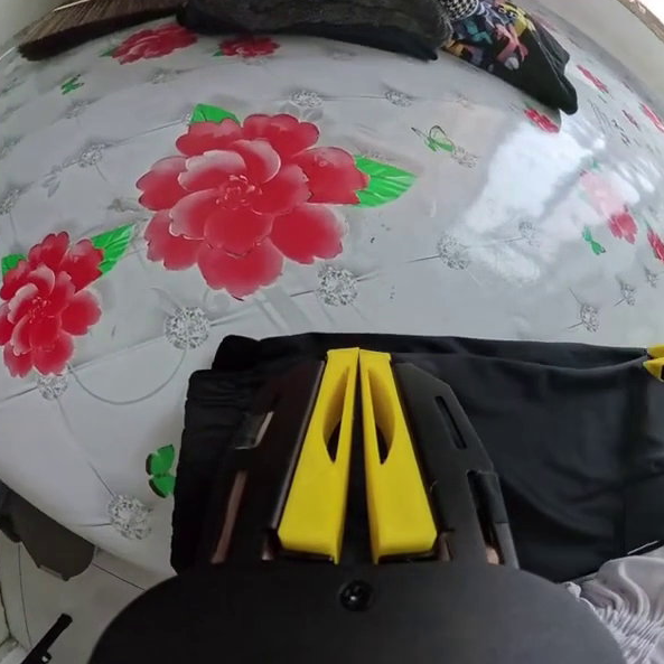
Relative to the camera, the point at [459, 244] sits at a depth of 295mm.
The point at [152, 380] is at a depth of 218mm.
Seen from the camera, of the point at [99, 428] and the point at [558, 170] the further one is the point at [558, 170].
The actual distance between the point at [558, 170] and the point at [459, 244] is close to 293mm.
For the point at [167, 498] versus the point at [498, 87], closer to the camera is the point at [167, 498].
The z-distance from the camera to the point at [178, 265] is 247mm.
